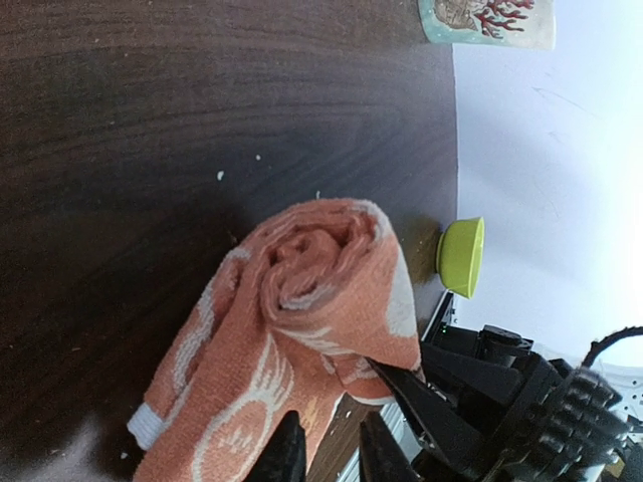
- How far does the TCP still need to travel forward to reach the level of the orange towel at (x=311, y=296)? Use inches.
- Approx. 1.1 in.
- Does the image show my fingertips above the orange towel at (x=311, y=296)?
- No.
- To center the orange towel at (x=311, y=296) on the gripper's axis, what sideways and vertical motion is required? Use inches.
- Left: 0.3 in / up: 1.1 in.
